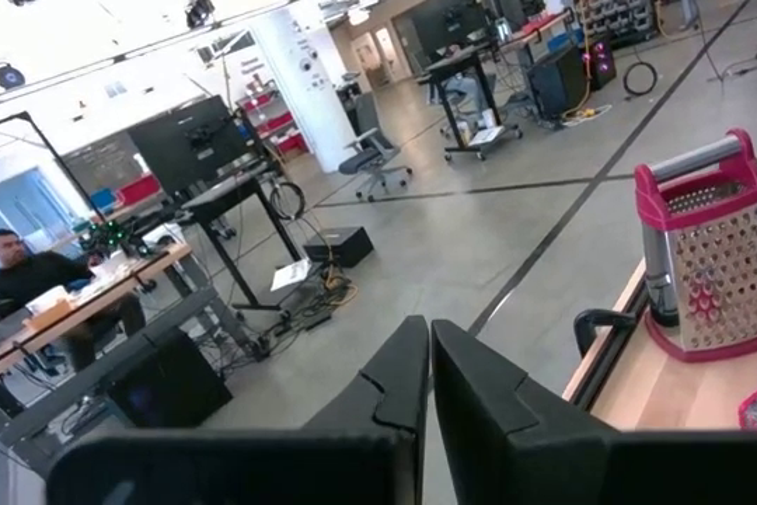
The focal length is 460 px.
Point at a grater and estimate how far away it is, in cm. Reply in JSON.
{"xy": [724, 313], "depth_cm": 51.5}
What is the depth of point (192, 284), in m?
2.880
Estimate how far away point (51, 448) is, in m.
2.423
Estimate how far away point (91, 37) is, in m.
4.393
